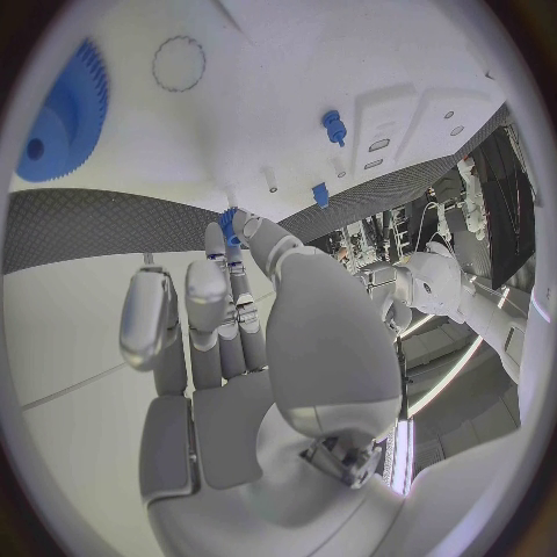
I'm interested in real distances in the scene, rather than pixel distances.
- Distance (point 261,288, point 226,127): 125.2 cm.
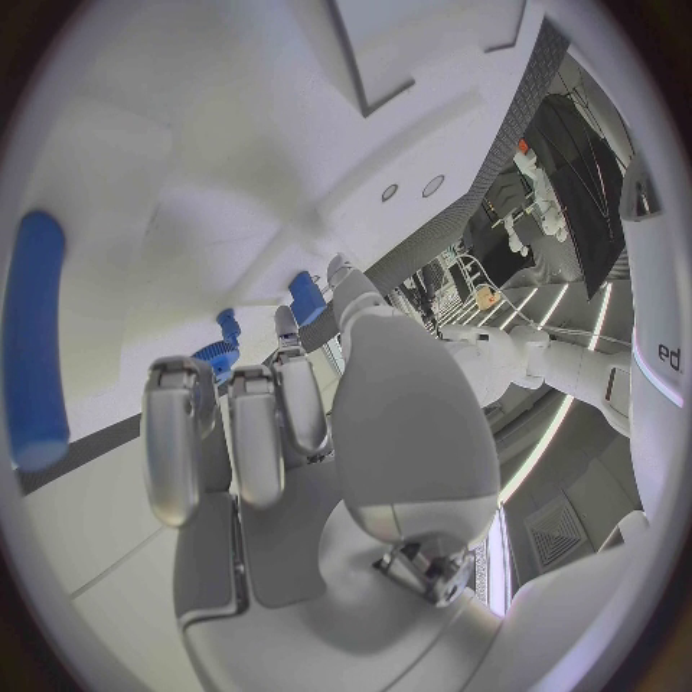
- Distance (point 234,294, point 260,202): 6.2 cm.
